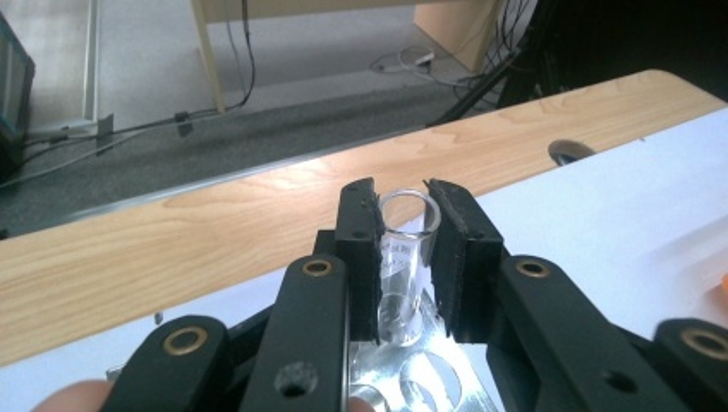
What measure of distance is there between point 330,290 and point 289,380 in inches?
0.79

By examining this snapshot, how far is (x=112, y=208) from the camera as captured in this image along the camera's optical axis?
1.088 meters

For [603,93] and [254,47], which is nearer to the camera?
[603,93]

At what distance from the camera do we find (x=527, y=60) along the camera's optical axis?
4.224 ft

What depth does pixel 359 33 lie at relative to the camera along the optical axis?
1985mm

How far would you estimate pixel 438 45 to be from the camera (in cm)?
193.7

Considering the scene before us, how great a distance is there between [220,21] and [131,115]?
518 millimetres

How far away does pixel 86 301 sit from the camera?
21.6cm

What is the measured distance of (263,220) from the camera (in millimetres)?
264

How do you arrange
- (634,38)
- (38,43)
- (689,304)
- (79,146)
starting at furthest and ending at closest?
(38,43), (79,146), (634,38), (689,304)

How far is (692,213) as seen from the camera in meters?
0.274

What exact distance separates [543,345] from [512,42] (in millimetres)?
1804

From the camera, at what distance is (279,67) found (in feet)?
5.561

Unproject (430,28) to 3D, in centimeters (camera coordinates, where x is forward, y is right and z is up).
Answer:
(195.3, 35.0, 93.5)

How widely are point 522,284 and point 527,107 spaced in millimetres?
371

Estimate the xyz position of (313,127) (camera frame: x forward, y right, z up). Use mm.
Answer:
(1417, -190, 297)
